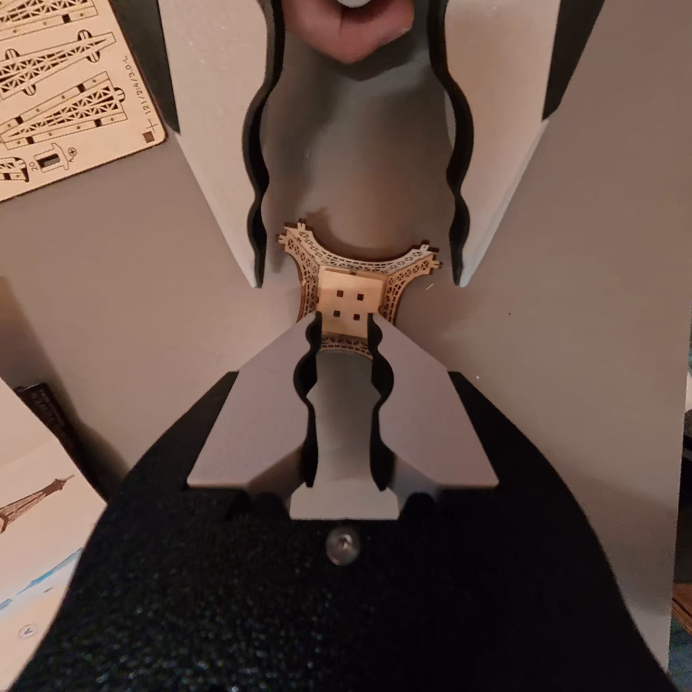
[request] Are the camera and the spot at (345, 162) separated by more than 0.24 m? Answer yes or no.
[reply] no
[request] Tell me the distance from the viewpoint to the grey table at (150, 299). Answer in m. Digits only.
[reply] 0.162
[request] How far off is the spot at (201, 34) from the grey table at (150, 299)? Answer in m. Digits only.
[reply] 0.128
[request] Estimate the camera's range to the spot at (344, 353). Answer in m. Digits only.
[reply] 0.175
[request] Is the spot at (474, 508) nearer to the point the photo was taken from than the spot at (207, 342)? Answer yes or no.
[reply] yes
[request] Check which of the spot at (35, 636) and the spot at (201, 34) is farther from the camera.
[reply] spot at (35, 636)
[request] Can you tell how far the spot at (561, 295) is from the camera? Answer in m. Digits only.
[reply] 0.171
